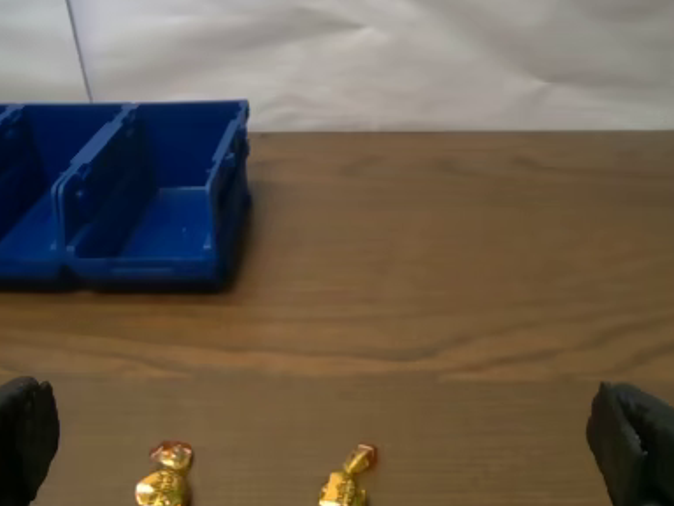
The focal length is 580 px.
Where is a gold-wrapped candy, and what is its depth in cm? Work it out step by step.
Pixel: (162, 489)
Opposite edges: (143, 478), (187, 481)
Span in the image = √((187 - 143)² + (481 - 478)²) = 44 px
Actual span ≈ 2.0 cm
Distance from the camera = focal length · actual span / span in the image = 580 · 2.0 / 44 = 26.4 cm
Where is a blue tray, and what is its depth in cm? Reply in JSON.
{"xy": [92, 192], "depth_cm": 37.4}
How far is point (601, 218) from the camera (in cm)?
45.9
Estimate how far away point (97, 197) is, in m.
0.382
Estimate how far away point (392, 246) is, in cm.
43.1
